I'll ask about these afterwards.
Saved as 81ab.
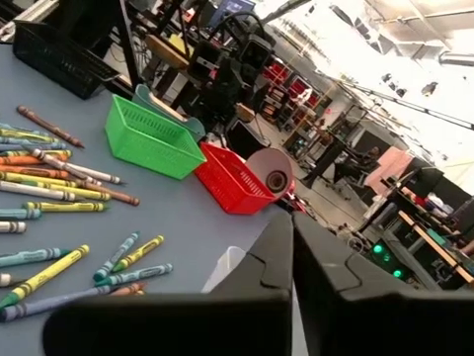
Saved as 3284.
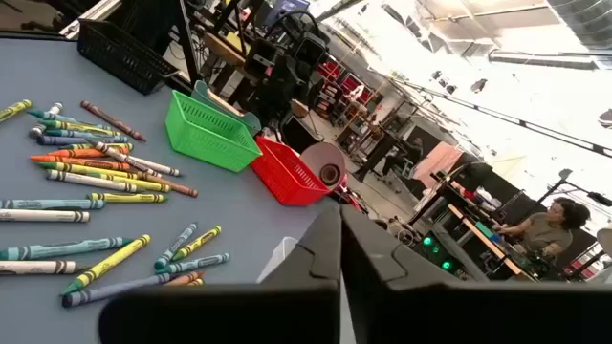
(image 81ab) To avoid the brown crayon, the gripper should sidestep right.
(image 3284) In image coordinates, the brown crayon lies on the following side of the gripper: left.
